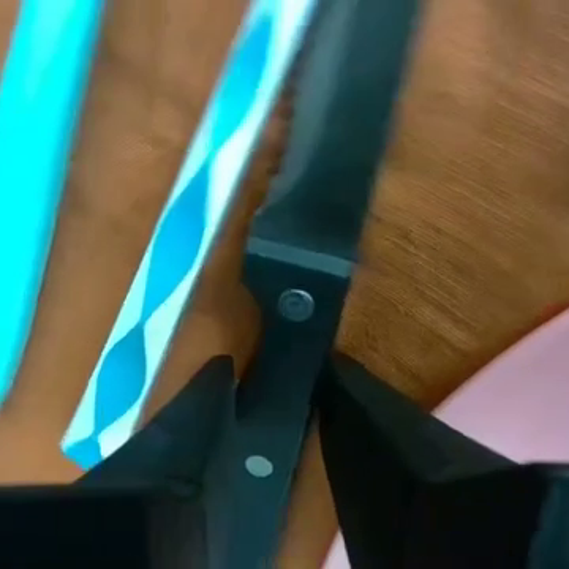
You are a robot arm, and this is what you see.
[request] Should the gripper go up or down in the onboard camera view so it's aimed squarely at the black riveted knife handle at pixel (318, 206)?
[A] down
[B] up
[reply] B
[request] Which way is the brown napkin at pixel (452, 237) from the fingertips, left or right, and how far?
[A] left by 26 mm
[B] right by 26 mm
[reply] B
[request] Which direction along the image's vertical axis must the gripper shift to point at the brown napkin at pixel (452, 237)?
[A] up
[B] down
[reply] A
